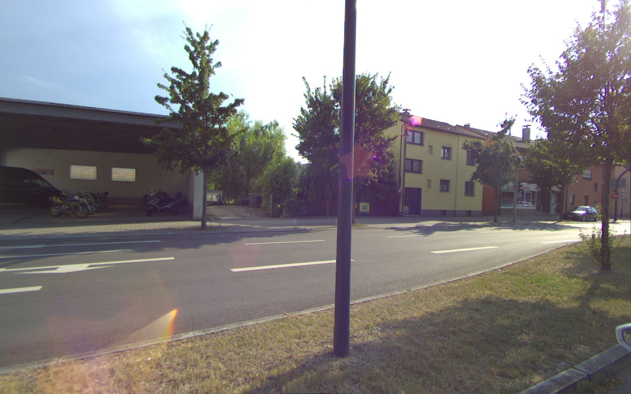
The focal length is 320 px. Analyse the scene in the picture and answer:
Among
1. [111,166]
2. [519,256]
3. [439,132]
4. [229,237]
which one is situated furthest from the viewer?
[111,166]

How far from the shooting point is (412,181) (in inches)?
1030

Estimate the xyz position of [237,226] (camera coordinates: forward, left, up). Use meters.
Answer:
(14.79, 3.68, -1.17)

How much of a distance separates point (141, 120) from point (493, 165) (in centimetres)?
2286

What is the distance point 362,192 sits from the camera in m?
23.9

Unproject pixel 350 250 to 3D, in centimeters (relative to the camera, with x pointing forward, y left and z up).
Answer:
(917, -93, -138)

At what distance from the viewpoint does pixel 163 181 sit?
33763mm

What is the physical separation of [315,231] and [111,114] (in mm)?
11128

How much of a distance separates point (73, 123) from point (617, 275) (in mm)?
23012

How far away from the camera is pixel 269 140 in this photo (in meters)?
28.2

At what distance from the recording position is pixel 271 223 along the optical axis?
1656cm

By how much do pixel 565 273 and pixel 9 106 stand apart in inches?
775

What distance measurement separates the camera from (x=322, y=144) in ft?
54.4

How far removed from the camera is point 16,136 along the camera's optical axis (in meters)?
22.5

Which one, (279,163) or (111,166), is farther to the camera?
(111,166)

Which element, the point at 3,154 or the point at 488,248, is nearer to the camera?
the point at 488,248

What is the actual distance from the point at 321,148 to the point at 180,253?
40.7 ft

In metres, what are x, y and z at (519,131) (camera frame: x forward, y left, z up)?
(39.73, -24.75, 7.98)

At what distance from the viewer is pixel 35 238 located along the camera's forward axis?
1009cm

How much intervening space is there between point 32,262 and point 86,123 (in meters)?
14.3

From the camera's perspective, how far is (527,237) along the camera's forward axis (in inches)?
528

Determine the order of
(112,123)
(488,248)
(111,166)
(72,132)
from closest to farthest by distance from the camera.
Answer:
(488,248) → (112,123) → (72,132) → (111,166)
